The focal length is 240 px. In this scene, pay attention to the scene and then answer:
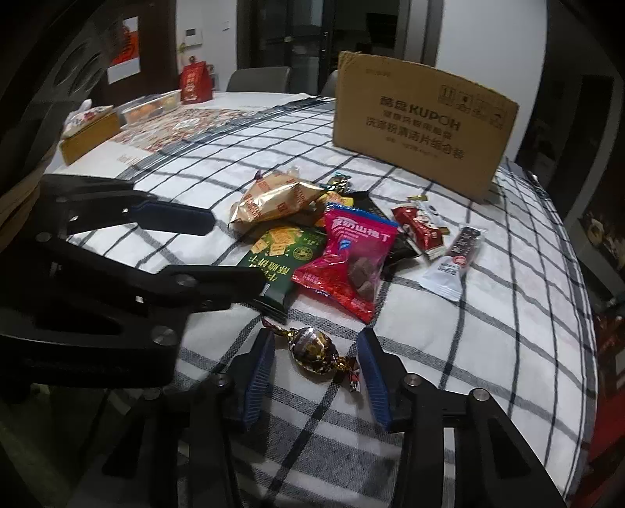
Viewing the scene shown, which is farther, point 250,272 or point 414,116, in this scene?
point 414,116

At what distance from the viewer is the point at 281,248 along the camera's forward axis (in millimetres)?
172

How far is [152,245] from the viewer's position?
0.609ft

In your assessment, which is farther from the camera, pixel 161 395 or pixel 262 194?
pixel 262 194

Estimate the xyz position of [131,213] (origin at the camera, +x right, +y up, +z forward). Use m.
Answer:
(-0.104, 0.032, 0.104)

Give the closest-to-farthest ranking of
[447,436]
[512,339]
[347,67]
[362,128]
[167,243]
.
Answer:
[447,436] < [512,339] < [167,243] < [347,67] < [362,128]

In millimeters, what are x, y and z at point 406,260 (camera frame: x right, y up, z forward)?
(72, 7, 185)

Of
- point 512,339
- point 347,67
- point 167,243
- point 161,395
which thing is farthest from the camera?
point 347,67

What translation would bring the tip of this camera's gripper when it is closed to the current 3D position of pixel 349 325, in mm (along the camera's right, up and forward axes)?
(20, 1, 18)

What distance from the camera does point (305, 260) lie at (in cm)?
16.6

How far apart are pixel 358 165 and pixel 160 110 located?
2.769 ft

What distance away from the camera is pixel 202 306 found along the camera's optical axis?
3.31 inches

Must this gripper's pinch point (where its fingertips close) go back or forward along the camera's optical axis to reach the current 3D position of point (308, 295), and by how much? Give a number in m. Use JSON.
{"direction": "forward", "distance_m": 0.031}

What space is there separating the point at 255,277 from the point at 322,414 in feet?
0.26

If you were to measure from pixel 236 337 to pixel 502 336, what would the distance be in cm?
19.3

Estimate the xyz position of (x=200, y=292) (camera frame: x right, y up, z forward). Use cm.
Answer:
(-4.3, -0.9, 8.2)

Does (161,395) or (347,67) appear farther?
(347,67)

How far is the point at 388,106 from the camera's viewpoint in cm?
24.2

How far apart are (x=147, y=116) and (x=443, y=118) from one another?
94.2cm

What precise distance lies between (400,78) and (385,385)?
0.31 m

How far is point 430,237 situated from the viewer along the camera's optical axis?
0.18m

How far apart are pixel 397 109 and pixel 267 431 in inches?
13.34

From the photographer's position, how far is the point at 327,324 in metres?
0.15

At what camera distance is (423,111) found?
0.730 ft

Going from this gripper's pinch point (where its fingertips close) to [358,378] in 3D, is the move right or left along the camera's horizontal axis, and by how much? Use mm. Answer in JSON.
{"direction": "right", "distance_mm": 22}

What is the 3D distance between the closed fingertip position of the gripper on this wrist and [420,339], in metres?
0.07

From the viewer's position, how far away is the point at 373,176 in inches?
10.79
